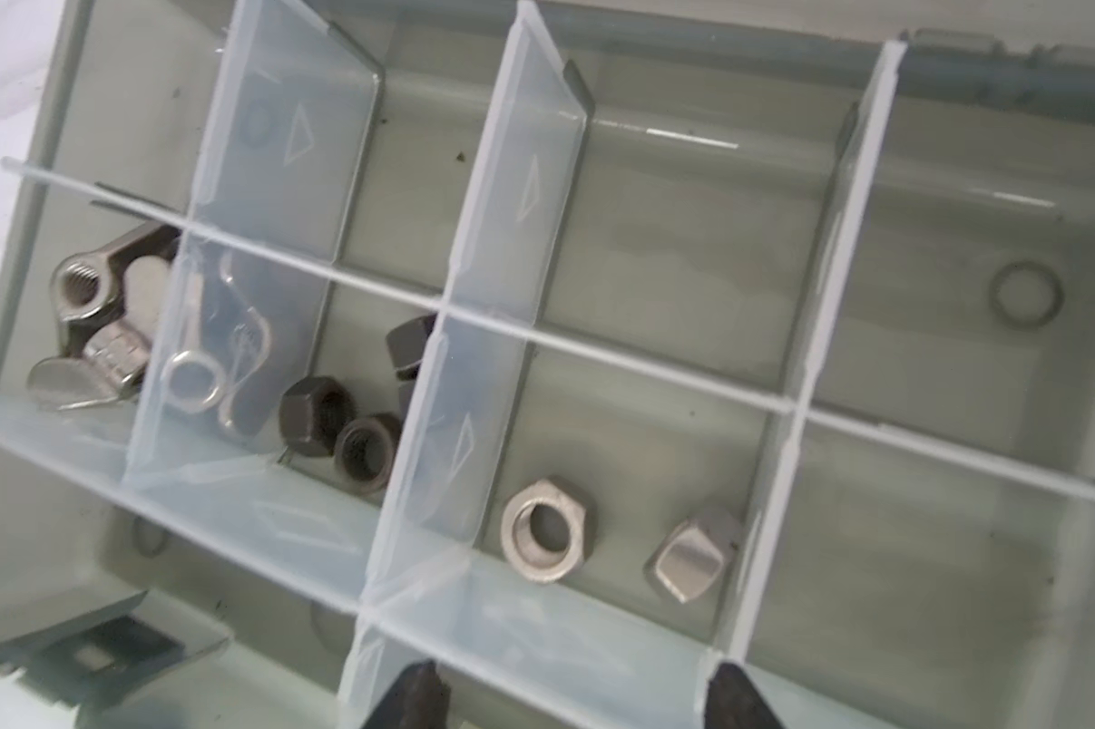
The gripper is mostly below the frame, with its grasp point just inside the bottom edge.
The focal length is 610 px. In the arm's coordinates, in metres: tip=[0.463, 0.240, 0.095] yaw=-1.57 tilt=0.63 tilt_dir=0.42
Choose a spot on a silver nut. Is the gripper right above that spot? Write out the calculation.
Silver nut: pixel (542, 564)
Spot straight below the gripper: (638, 575)
Error right in the picture ≈ -0.024 m
Error up in the picture ≈ 0.003 m
Picture right, in the arm's axes = (cos(yaw), sin(yaw)) = (cos(-1.57), sin(-1.57)) = (0.001, -1.000)
Picture up, in the arm's axes = (-sin(yaw), cos(yaw)) = (1.000, 0.001)
Move = error right · picture right + error up · picture up = -0.024 · (0.001, -1.000) + 0.003 · (1.000, 0.001) = (0.003, 0.024) m
New position = tip + move = (0.463, 0.240) + (0.003, 0.024) = (0.466, 0.264) m
Distance to move = √(0.003² + 0.024²) = 0.024 m
Lined up (within 0.02 m)? 0.024 ≥ 0.02, so no
